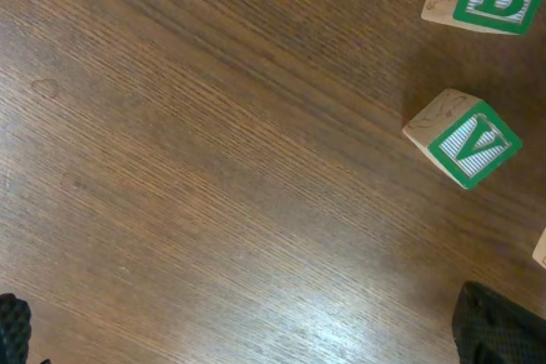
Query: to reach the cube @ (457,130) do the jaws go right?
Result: yes
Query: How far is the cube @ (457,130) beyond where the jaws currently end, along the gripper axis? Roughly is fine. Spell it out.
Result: nine centimetres
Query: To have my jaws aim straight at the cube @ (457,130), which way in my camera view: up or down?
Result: up
